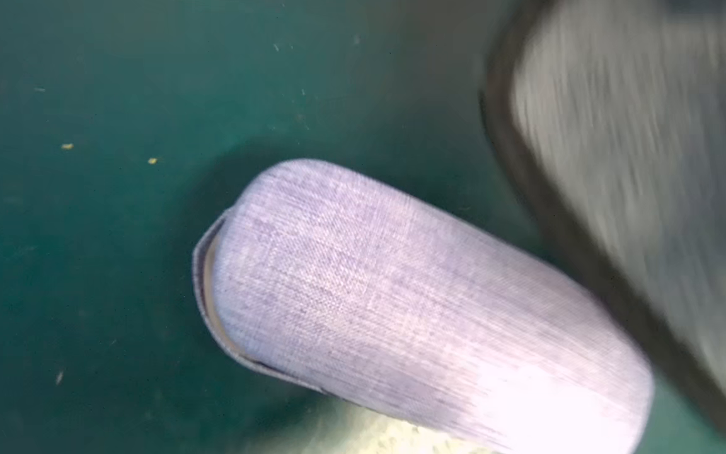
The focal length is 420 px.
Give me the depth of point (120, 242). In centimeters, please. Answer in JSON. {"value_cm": 13.8}
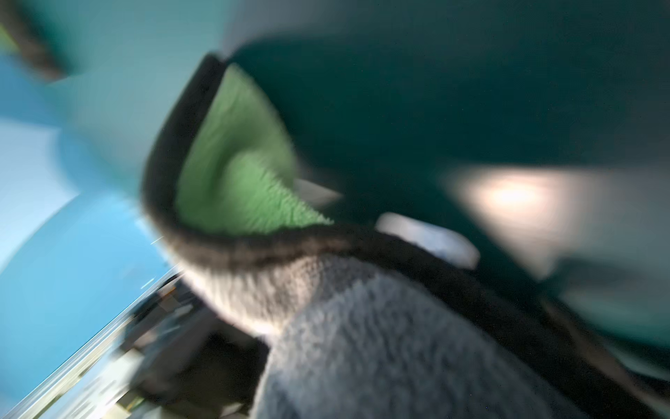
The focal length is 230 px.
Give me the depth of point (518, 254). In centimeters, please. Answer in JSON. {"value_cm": 8.9}
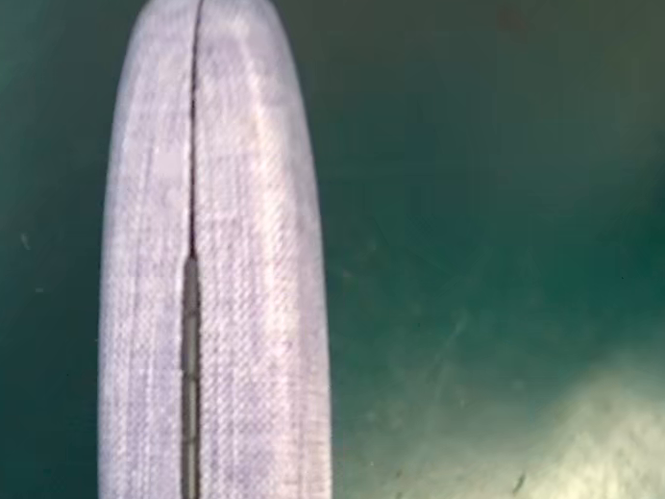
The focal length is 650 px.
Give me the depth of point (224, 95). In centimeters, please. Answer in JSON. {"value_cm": 8.3}
